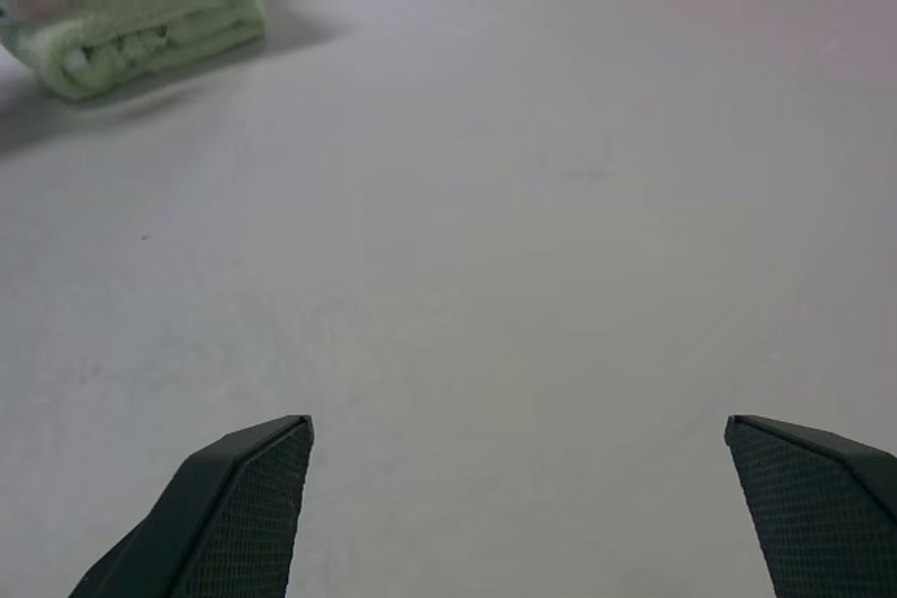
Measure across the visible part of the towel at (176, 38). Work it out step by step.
True size: about 15.3 cm
Opposite edges: (23, 62), (263, 25)
Size in the image = sqrt((263 - 23)^2 + (62 - 25)^2) = 243 px
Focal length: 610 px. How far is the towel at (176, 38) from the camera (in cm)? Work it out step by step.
Depth = focal length * true size / size in the image = 610 * 15.3 / 243 = 38.4 cm
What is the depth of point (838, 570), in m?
0.073
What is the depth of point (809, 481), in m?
0.080
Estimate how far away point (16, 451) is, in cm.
19.7
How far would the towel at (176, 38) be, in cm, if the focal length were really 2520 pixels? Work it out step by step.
Depth = focal length * true size / size in the image = 2520 * 15.3 / 243 = 158.7 cm
